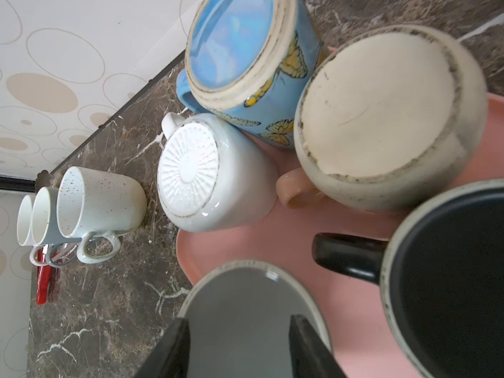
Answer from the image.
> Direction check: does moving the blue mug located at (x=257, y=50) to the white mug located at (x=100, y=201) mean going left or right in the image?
Left.
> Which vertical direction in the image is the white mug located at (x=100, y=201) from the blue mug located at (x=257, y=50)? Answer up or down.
Down.
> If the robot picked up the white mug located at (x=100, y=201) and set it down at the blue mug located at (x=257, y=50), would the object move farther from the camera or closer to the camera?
Closer.
